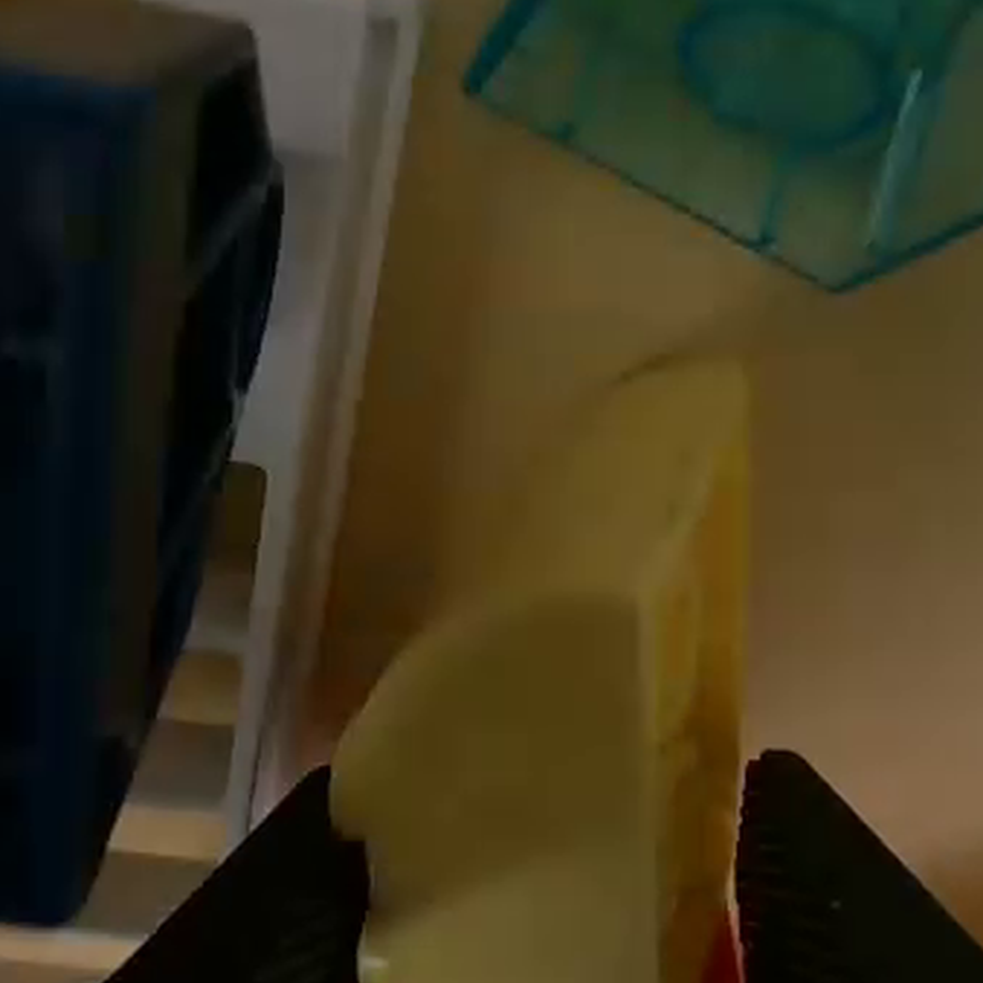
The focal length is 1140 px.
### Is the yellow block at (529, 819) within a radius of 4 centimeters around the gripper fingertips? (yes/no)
Yes.

